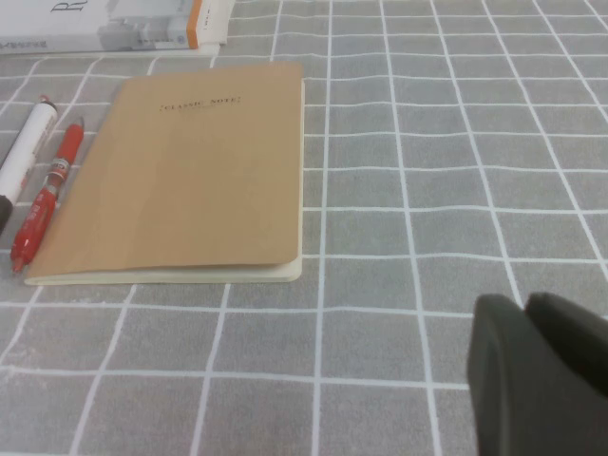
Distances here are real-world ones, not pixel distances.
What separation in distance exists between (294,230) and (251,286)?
38 mm

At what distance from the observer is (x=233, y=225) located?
308 mm

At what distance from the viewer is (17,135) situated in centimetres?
38.4

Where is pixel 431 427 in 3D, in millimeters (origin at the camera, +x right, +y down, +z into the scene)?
(54, 77, 231)

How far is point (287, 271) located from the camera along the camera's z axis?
290 millimetres

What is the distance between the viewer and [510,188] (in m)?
0.338

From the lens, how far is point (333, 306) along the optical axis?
0.914 feet

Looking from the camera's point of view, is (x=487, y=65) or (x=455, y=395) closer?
(x=455, y=395)

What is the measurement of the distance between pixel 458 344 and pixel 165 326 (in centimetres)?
13.6

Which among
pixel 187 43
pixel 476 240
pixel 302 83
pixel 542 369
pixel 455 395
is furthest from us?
pixel 187 43

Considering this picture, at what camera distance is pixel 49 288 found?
0.295m

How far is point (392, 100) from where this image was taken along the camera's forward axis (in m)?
0.417

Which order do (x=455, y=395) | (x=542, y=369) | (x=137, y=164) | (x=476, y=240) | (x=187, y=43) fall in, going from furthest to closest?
(x=187, y=43) > (x=137, y=164) > (x=476, y=240) > (x=455, y=395) > (x=542, y=369)

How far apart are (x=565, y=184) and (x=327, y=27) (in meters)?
0.269

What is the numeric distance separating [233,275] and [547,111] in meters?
0.254

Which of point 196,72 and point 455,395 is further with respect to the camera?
point 196,72

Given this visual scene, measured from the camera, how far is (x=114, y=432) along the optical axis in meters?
0.235

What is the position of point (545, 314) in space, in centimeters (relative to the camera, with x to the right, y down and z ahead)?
(4.4, 1.4, 10.3)

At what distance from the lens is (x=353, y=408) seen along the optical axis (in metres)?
0.238

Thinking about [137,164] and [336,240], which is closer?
[336,240]

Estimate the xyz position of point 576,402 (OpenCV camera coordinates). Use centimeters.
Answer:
(3.5, 2.1, 7.2)

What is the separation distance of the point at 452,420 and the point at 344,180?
0.163 meters
